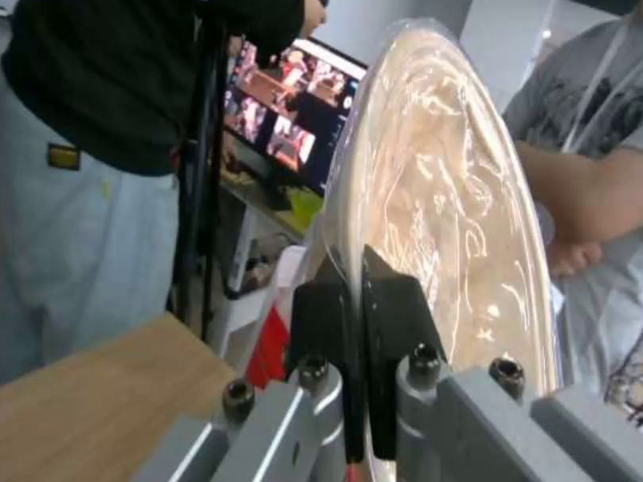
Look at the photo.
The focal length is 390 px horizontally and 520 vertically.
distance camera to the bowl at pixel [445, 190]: 8.0 inches
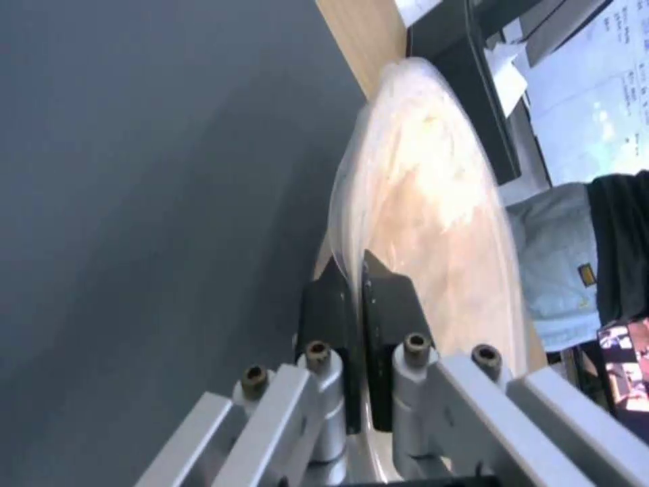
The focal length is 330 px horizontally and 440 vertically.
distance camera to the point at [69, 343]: 4.5 inches
